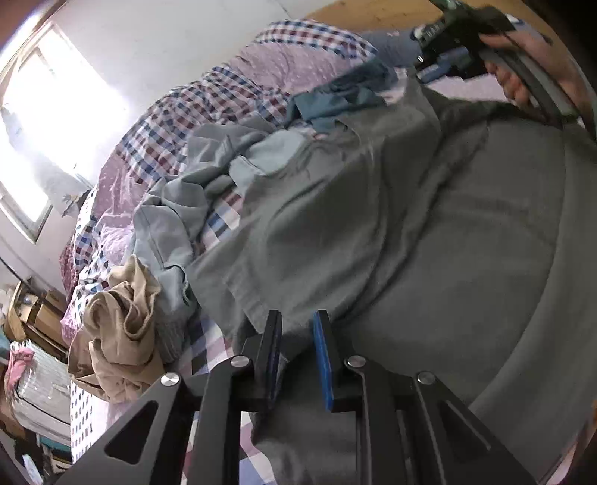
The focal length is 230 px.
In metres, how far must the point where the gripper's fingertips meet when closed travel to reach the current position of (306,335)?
0.013

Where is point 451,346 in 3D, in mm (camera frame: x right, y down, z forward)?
(87, 48, 99)

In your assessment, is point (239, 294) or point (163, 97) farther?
point (163, 97)

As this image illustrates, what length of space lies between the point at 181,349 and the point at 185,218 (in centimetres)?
22.5

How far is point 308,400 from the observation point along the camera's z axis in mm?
119

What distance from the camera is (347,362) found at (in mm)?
74

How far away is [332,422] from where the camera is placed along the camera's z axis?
0.106 m

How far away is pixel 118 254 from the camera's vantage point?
1.541 ft

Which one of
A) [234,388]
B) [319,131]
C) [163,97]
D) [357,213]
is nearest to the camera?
[234,388]

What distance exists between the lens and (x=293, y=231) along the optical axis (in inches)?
6.64

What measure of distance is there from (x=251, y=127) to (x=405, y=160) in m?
0.470

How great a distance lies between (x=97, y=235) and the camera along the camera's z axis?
1.818ft

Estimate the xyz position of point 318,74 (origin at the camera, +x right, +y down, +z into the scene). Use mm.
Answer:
(79, -596, 562)

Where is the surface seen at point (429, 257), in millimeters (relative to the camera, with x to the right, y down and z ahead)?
(88, -2, 131)

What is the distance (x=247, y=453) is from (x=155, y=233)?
1.096 feet

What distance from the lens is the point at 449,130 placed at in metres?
0.184

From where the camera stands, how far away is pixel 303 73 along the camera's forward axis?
0.580 m

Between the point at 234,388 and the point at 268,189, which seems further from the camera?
the point at 268,189

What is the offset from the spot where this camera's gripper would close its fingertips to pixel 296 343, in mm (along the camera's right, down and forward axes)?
(2, 16, 3)

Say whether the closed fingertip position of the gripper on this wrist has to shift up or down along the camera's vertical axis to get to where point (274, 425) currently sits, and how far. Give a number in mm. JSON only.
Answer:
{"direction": "down", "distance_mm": 72}

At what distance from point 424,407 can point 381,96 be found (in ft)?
1.835

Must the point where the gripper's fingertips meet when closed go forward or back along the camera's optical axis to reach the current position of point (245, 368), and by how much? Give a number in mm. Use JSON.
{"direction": "back", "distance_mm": 58}

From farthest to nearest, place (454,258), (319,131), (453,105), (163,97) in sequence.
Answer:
1. (163,97)
2. (319,131)
3. (453,105)
4. (454,258)

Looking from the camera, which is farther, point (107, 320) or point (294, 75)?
point (294, 75)

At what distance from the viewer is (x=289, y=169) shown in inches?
11.53

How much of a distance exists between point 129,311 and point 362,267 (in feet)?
0.673
